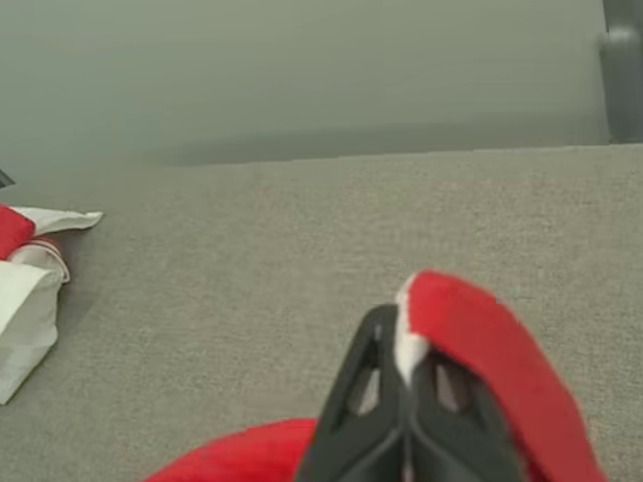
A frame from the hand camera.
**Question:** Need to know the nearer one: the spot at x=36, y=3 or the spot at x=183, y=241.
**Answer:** The spot at x=183, y=241

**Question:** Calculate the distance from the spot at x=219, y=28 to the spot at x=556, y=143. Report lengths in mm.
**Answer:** 349mm

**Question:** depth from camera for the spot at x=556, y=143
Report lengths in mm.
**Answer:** 689mm

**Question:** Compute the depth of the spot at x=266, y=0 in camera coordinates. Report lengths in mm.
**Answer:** 645mm

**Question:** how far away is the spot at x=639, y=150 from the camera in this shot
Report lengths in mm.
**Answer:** 361mm

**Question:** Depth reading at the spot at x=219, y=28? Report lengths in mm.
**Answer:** 690mm

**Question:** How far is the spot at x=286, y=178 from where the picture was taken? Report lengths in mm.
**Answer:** 463mm

